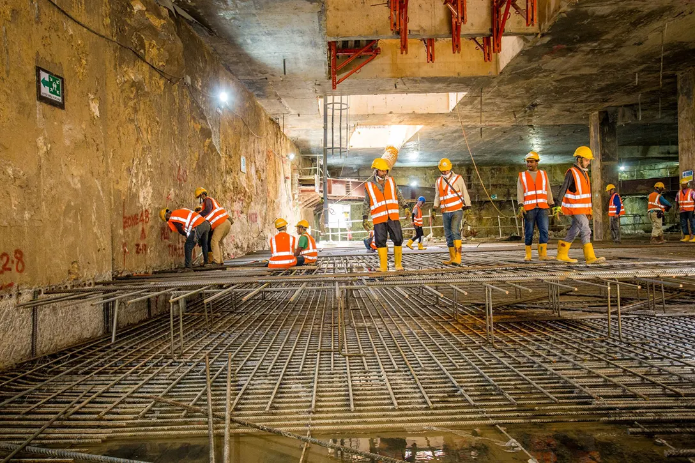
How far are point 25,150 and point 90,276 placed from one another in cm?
160

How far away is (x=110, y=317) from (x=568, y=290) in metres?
6.66

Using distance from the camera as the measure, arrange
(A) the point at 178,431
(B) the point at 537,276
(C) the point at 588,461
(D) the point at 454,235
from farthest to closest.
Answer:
(D) the point at 454,235
(B) the point at 537,276
(A) the point at 178,431
(C) the point at 588,461

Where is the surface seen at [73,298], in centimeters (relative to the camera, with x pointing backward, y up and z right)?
(-413, -69, -281)

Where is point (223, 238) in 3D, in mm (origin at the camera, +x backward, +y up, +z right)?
(-8859, -154, -2712)

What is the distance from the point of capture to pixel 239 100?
1101 cm

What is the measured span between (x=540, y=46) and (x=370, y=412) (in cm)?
946

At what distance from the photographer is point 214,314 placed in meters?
6.15

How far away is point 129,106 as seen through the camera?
5.85 metres

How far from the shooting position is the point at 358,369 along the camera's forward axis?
3.53m

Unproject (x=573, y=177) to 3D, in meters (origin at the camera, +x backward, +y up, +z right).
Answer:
(-6.05, 0.81, 3.39)

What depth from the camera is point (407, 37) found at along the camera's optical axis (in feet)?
27.2

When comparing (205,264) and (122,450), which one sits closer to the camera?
(122,450)

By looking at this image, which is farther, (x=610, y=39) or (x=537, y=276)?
(x=610, y=39)

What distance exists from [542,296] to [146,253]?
6144 mm

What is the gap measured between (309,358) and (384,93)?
32.8 feet

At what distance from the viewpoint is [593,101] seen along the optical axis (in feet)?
44.7

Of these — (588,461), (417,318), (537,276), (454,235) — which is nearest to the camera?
(588,461)

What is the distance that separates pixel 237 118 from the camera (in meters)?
10.7

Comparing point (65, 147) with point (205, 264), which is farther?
point (205, 264)

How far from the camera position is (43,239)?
421 centimetres

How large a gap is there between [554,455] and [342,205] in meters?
24.0

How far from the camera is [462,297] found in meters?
6.89
